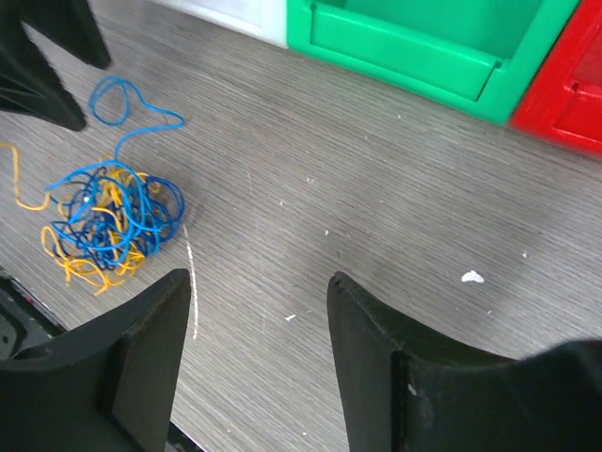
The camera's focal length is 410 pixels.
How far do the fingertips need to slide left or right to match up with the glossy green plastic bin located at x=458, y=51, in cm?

right by 9.0 centimeters

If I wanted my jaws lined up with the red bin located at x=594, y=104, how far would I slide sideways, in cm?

right by 13.5 centimeters

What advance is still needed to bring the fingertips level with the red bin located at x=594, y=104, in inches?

around 2.4 inches

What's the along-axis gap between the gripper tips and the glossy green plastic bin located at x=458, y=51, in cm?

around 9.5 centimeters

